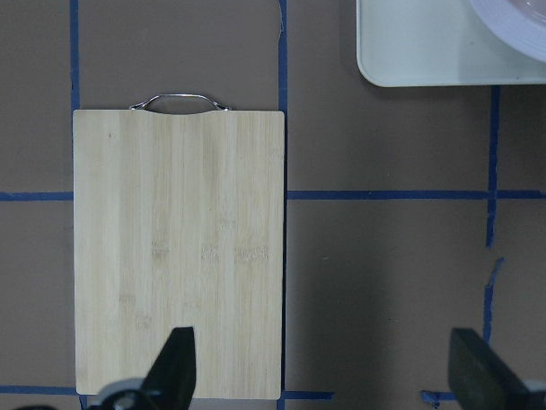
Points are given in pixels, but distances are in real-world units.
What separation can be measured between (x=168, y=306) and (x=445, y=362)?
0.33 meters

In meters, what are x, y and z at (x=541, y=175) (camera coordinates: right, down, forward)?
(0.305, -0.033, 0.469)

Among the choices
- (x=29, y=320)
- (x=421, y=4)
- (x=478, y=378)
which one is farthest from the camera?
(x=29, y=320)

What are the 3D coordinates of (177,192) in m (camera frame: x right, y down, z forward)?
(-0.109, -0.014, 0.477)

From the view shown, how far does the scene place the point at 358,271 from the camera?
484mm

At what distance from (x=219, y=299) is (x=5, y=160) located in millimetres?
303

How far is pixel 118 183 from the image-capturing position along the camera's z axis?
0.48m

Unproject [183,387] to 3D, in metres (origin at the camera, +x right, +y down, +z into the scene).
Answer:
(-0.029, 0.058, 0.133)

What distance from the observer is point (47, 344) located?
0.51 metres

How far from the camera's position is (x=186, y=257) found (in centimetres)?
48.2

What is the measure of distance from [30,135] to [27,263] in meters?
0.15

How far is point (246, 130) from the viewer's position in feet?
1.54

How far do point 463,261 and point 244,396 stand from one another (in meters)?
0.30

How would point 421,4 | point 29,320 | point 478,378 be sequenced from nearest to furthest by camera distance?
point 478,378, point 421,4, point 29,320

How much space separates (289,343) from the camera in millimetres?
492

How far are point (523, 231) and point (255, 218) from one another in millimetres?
305

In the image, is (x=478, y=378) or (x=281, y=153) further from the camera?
(x=281, y=153)

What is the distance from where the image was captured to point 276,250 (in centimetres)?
47.8

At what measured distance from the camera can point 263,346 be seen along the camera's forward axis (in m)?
0.48

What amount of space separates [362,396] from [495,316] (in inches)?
7.05

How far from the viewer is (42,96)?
48.9 cm

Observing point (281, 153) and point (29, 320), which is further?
point (29, 320)

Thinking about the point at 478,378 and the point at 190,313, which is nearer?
the point at 478,378
